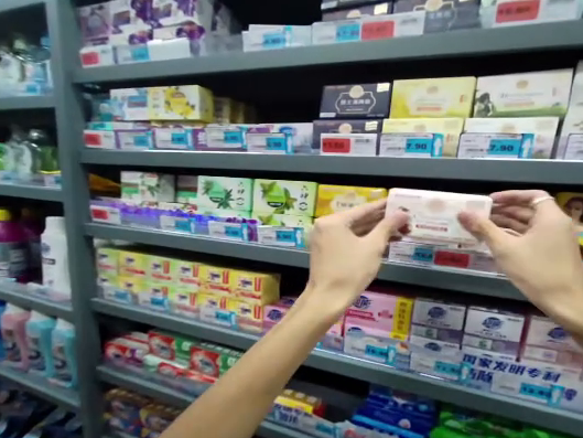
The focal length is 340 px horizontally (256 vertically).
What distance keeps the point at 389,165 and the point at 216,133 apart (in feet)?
0.914

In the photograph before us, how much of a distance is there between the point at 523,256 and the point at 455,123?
0.234 metres

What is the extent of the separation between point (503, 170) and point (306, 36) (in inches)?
13.23

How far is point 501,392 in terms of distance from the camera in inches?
14.07

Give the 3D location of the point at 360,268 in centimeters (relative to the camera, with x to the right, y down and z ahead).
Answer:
(5.9, 5.7, 28.6)

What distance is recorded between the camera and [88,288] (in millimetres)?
798

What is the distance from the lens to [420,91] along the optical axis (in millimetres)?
406

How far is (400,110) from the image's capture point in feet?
1.386

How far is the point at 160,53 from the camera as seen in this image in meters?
0.628

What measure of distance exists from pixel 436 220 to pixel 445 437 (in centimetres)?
43.4

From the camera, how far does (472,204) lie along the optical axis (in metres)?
0.294

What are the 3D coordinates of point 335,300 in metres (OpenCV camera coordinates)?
(0.037, 0.090, 0.277)

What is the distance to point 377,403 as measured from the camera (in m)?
0.506

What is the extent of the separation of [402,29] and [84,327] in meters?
0.885

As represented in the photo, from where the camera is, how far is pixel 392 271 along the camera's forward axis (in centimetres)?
40.2

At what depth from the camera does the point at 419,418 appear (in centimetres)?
47.3

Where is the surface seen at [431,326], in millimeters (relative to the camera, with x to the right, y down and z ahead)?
(186, 190, 415)
